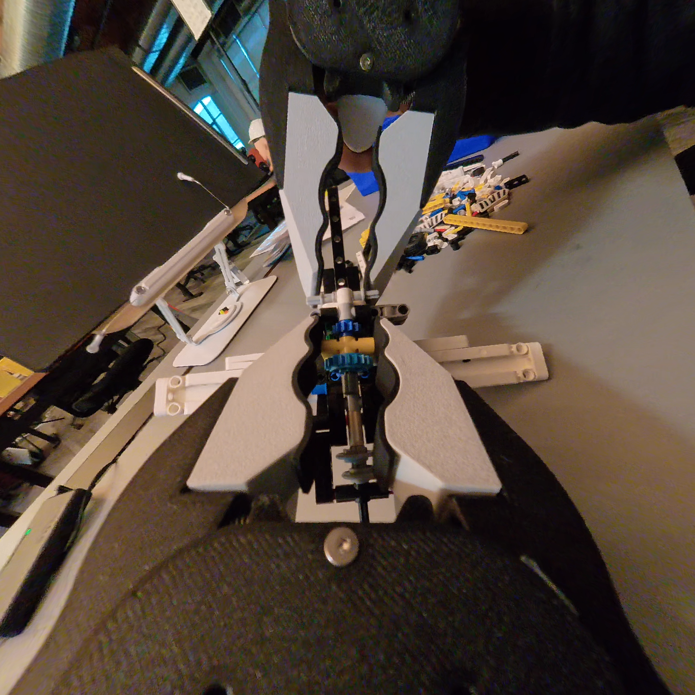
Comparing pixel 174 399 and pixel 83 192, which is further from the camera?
pixel 83 192

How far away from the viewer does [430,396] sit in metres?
0.087

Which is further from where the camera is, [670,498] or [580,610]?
[670,498]

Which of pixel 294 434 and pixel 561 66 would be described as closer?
pixel 294 434

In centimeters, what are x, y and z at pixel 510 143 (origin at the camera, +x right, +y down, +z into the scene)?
(23.6, -29.5, 42.2)

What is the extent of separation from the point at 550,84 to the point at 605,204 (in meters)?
0.106

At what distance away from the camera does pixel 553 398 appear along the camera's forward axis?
0.547 ft

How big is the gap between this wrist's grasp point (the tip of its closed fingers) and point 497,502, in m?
0.108

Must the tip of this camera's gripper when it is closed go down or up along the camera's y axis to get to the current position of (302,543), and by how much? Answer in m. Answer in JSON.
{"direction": "down", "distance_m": 0.048}

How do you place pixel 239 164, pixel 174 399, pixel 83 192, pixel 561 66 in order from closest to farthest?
pixel 174 399, pixel 561 66, pixel 83 192, pixel 239 164

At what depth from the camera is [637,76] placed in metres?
0.204

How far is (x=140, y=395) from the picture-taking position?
1.773ft

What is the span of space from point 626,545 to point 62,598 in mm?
442

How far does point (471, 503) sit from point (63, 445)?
4164mm

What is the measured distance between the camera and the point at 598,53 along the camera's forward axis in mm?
196

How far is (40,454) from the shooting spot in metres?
3.056

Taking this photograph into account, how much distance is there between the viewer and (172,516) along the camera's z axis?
5.8cm

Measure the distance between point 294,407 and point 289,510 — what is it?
0.463ft

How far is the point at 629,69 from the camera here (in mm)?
201

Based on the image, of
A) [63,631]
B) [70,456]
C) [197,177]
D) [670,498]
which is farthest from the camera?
[70,456]

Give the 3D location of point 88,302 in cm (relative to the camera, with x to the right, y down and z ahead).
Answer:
(-31.9, -5.6, 35.9)

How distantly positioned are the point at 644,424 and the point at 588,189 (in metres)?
0.237

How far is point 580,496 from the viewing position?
133mm

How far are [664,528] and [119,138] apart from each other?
67.5cm

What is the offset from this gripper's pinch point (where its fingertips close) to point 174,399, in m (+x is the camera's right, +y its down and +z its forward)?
(-0.104, 0.046, 0.023)

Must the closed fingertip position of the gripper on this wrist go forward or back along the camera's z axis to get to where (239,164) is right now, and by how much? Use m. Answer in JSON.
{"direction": "forward", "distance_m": 0.372}

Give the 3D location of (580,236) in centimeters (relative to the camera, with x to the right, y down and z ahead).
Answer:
(18.8, -9.0, 23.6)
